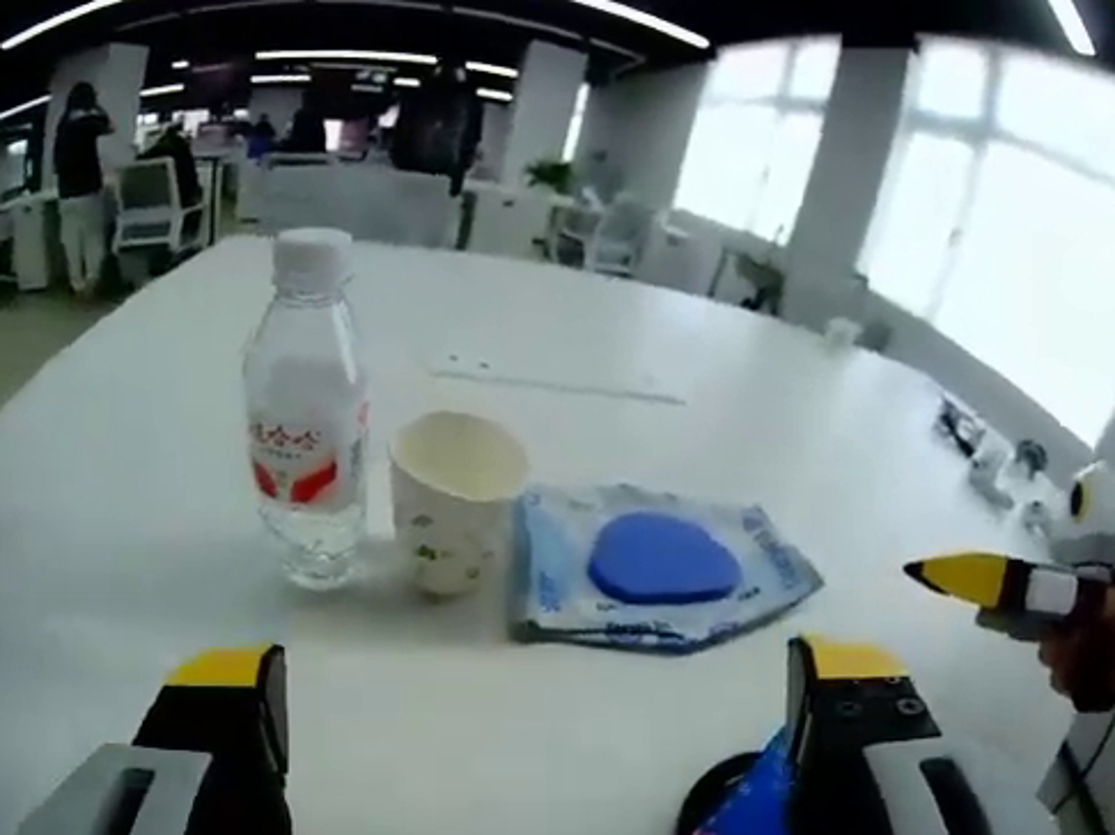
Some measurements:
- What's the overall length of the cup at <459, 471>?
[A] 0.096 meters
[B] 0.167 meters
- [A] 0.096 meters
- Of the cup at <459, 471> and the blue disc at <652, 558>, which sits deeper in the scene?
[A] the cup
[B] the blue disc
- [B] the blue disc
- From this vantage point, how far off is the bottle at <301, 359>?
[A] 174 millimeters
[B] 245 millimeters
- [A] 174 millimeters
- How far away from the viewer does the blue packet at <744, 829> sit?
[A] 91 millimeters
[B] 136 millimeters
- [B] 136 millimeters
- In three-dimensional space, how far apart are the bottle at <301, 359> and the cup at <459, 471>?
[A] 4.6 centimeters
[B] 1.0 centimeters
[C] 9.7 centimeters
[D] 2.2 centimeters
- [C] 9.7 centimeters
